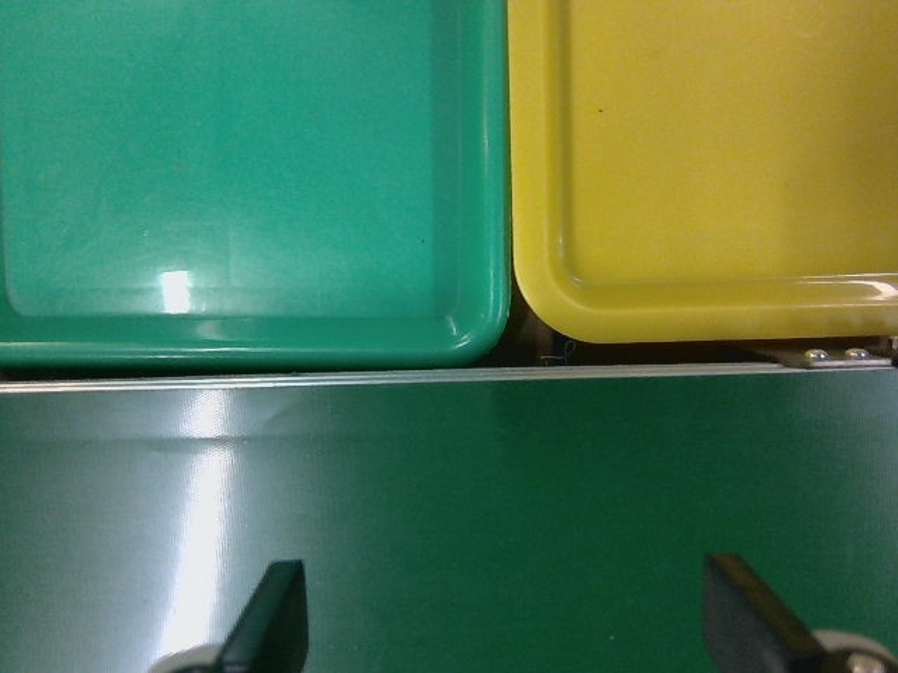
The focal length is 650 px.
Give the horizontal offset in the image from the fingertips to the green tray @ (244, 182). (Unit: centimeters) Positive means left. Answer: 10.5
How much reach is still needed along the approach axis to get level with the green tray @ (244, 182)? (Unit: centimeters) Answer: 14.7
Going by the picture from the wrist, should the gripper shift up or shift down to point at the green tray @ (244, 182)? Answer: up
